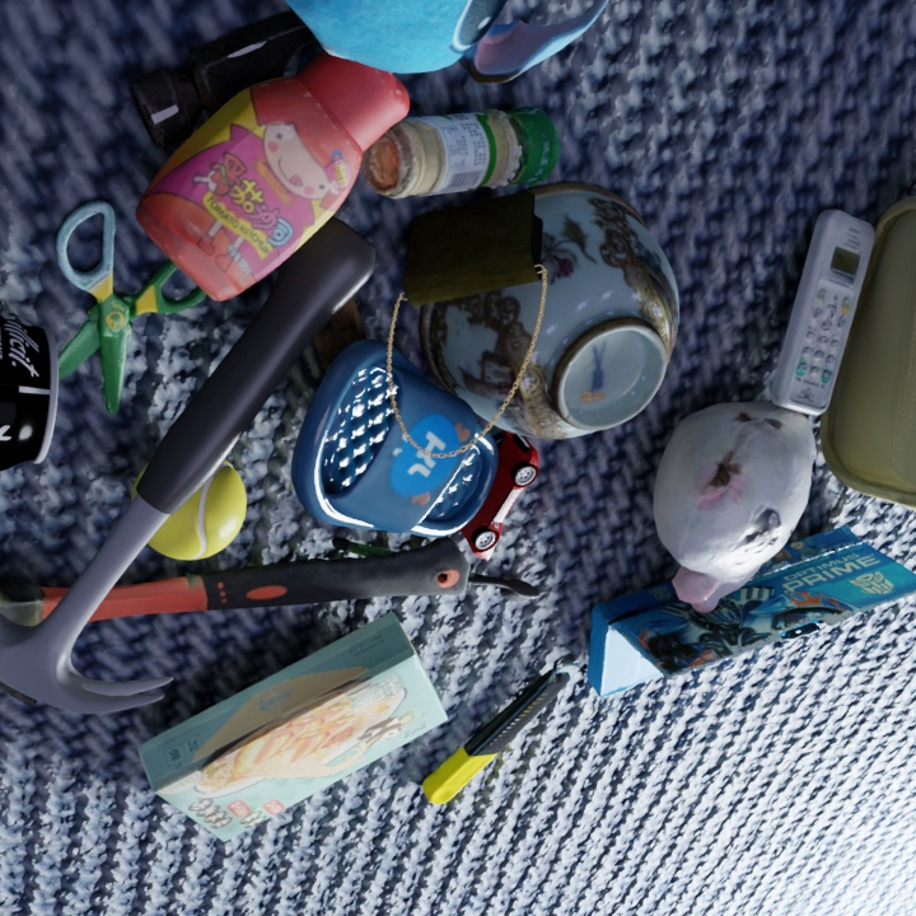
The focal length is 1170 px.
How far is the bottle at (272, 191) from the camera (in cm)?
54.6
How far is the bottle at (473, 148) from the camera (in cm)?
60.5
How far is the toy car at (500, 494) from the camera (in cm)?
78.4
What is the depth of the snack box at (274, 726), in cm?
82.8
